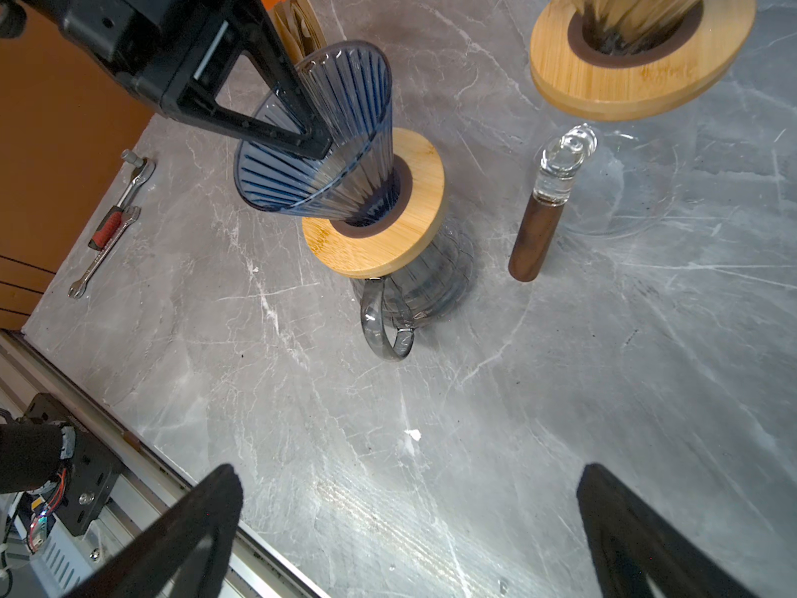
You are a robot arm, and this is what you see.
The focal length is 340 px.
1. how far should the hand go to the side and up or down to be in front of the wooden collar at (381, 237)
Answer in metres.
left 0.017m / up 0.023m
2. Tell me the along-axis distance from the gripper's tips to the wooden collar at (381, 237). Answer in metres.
0.131m
